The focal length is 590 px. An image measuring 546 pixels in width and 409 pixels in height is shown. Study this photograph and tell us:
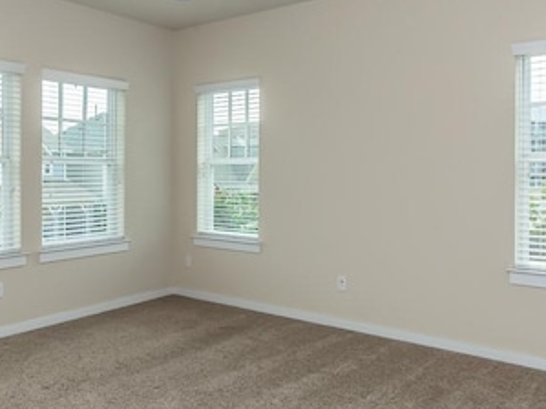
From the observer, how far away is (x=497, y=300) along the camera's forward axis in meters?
4.36

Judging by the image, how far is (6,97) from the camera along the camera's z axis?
459 centimetres

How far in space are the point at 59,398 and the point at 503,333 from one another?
305cm

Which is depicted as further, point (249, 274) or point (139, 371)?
point (249, 274)

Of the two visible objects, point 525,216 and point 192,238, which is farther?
point 192,238

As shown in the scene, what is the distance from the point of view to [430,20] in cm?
461

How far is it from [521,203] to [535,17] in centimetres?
125

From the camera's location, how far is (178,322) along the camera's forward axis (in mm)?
5103

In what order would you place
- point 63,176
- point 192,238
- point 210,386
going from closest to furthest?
1. point 210,386
2. point 63,176
3. point 192,238

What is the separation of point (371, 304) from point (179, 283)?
2215 millimetres

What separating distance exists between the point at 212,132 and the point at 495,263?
2.94 meters

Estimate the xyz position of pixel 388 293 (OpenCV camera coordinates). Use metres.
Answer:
(0.91, 0.72, 4.84)

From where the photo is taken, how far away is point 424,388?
373cm

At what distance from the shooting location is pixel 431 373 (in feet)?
13.1

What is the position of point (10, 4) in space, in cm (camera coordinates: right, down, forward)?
(-210, -159, 454)

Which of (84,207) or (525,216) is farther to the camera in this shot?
(84,207)

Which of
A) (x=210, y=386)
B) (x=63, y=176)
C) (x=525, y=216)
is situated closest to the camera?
(x=210, y=386)

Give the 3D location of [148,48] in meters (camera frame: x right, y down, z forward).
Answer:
(-1.26, -1.57, 5.88)

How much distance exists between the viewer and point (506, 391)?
12.2 feet

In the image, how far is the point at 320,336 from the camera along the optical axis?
15.7 feet

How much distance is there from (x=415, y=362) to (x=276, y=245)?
5.73ft

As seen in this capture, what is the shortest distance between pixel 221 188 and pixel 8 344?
8.27ft

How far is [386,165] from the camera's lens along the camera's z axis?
15.9 feet
